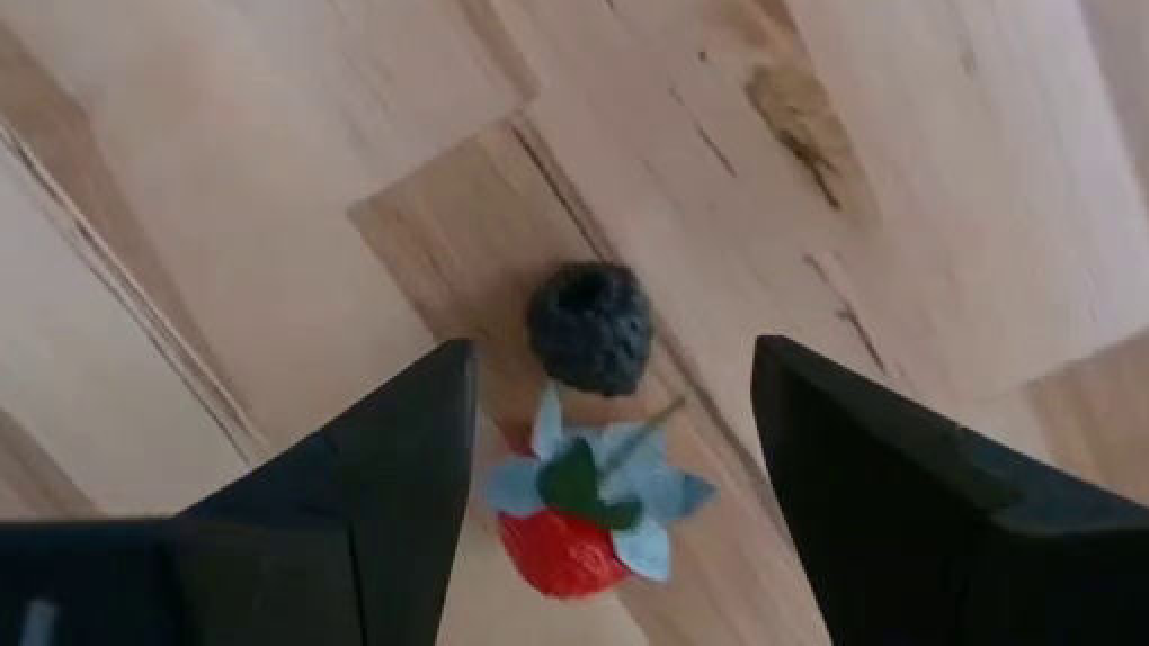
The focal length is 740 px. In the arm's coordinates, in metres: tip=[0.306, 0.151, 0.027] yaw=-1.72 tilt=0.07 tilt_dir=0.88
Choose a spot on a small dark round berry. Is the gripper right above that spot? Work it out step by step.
Small dark round berry: pixel (589, 325)
Going straight down, the gripper lands at: (619, 315)
Gap right in the picture ≈ -0.005 m
Gap up in the picture ≈ -0.002 m
Picture right, in the arm's axes = (cos(yaw), sin(yaw)) = (cos(-1.72), sin(-1.72)) = (-0.149, -0.989)
Picture up, in the arm's axes = (-sin(yaw), cos(yaw)) = (0.989, -0.149)
Move = gap right * picture right + gap up * picture up = -0.005 * (-0.149, -0.989) + (-0.002) * (0.989, -0.149) = (-0.001, 0.005) m
New position = tip + move = (0.306, 0.151) + (-0.001, 0.005) = (0.305, 0.156) m
Length of the move = sqrt((-0.001)^2 + 0.005^2) = 0.005 m
Lined up (within 0.02 m)? 0.005 < 0.02, so yes
